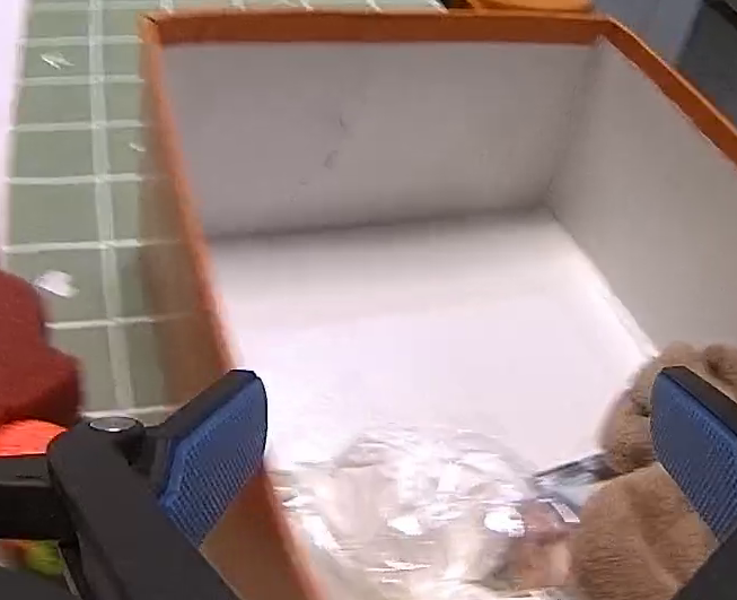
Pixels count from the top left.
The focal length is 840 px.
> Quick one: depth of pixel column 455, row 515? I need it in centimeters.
22 centimeters
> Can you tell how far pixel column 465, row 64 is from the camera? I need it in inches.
14 inches
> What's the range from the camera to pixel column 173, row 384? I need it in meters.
0.31 meters
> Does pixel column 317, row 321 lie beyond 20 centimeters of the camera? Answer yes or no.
yes
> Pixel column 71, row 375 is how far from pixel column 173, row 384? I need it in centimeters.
4 centimeters
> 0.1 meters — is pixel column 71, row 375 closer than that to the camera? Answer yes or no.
no
